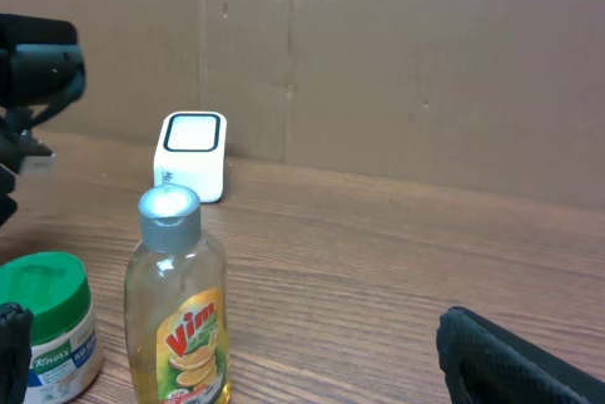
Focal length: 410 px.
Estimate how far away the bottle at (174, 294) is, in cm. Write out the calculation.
Actual size ≈ 5.5 cm
Edges: (125, 296), (224, 293)
Size in the image = sqrt((224 - 125)^2 + (296 - 293)^2) = 99 px
Depth = focal length * actual size / size in the image = 410 * 5.5 / 99 = 22.8 cm
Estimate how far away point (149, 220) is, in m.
0.21
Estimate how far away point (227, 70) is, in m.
0.63
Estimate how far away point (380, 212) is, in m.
0.52
